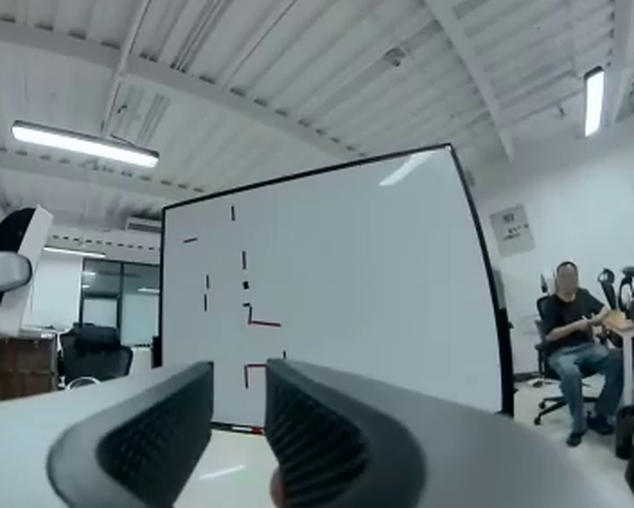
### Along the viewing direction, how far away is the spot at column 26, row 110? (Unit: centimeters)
121.7 cm.

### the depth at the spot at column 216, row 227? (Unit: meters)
1.001 m.

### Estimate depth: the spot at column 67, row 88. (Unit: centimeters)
124.3 cm.

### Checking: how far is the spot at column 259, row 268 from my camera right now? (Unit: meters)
0.946 m.

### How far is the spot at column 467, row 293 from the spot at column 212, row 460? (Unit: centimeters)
98.0 cm.

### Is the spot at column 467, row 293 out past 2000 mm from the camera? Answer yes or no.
No.

